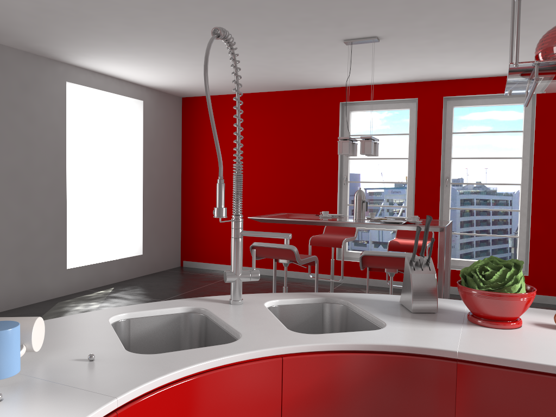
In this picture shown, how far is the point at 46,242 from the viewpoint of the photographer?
17.1ft

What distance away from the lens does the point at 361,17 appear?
3709 mm

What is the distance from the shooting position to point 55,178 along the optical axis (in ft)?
17.3

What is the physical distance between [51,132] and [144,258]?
2216 millimetres

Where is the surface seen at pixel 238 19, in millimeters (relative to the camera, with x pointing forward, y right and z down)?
(3822, -312, -1498)

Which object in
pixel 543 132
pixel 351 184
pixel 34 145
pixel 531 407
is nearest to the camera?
pixel 531 407

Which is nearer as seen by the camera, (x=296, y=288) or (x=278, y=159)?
(x=296, y=288)

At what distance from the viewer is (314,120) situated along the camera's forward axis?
21.4ft

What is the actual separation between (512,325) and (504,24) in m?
3.17

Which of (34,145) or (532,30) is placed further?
(34,145)

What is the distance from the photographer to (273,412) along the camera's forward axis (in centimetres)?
125

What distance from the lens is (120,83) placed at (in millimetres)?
6137

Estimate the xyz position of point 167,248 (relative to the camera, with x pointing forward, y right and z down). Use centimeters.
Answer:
(716, -164, 60)

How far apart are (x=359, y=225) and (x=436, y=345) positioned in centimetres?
274

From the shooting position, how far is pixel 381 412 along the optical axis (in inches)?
51.1

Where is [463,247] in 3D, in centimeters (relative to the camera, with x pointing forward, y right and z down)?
(594, 229, 48)

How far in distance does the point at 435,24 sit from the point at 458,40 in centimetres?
53

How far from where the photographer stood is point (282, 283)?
6.35 metres

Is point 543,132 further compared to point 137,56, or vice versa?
point 543,132

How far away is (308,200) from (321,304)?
482cm

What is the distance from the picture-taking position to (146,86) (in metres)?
6.57

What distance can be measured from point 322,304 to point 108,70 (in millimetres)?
4849

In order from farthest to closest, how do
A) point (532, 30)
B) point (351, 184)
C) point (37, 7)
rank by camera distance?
point (351, 184) > point (532, 30) > point (37, 7)
